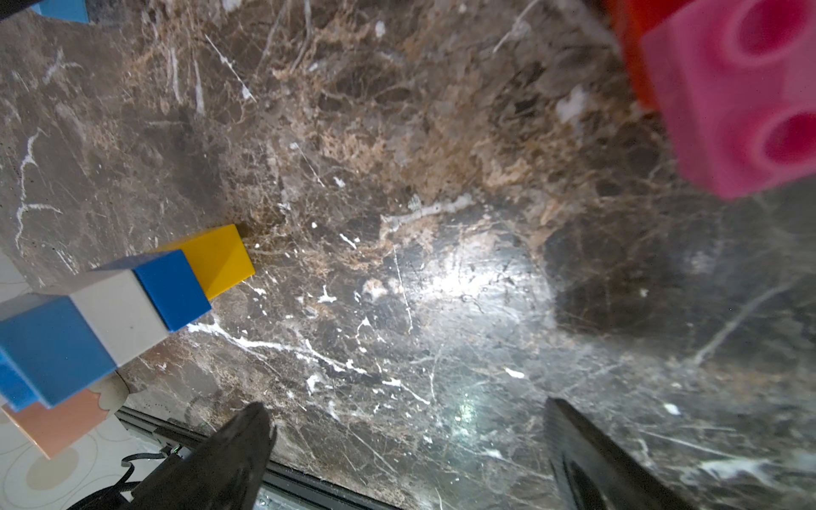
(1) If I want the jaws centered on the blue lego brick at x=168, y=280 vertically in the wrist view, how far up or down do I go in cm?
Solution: up: 1.9
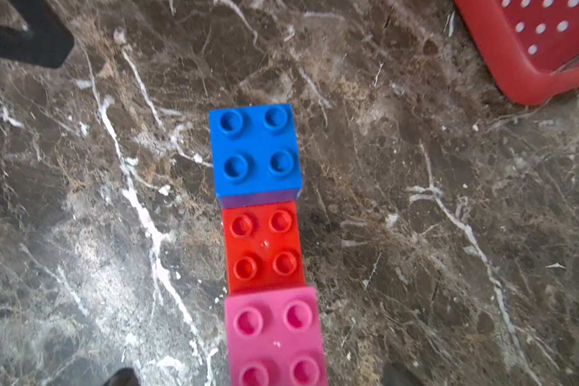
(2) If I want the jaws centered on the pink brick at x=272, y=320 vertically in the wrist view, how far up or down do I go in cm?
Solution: up: 1.4
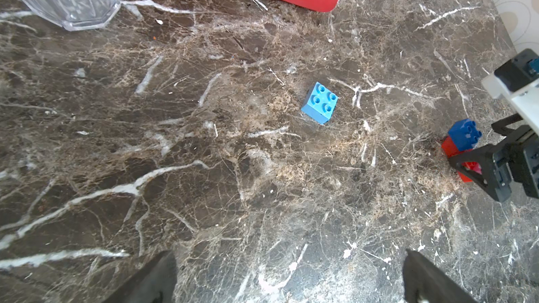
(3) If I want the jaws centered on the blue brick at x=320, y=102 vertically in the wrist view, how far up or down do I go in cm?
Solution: up: 0.2
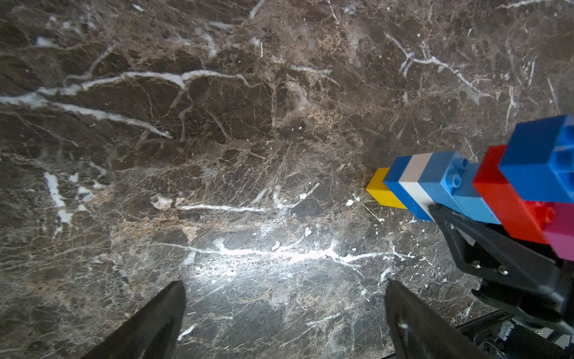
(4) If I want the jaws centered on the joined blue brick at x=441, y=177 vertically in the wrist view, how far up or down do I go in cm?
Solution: up: 1.8
